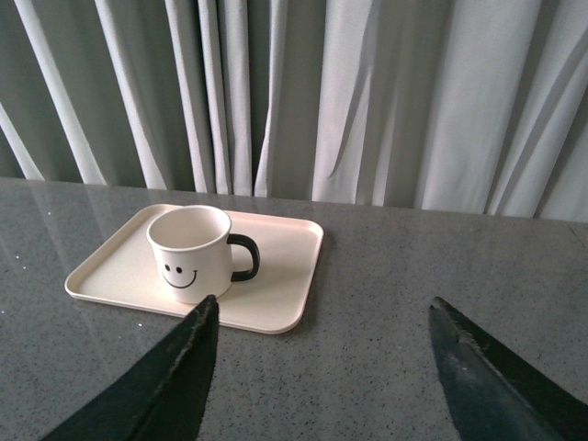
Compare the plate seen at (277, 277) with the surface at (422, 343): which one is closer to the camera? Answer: the surface at (422, 343)
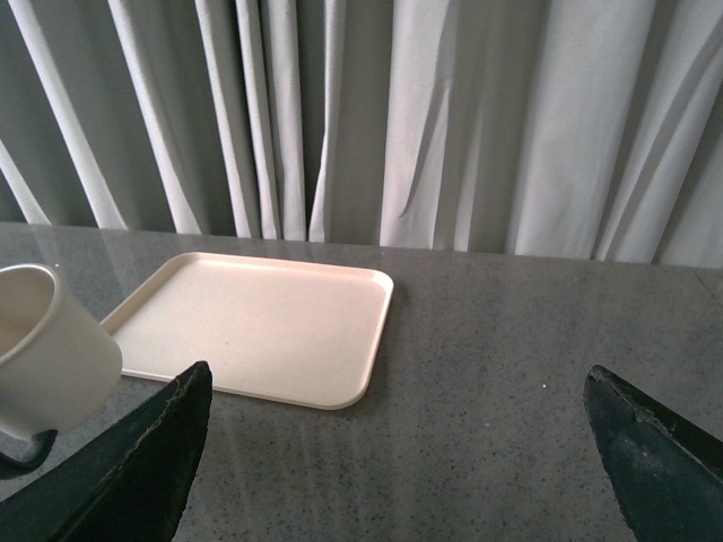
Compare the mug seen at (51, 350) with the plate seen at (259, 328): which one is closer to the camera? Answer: the mug
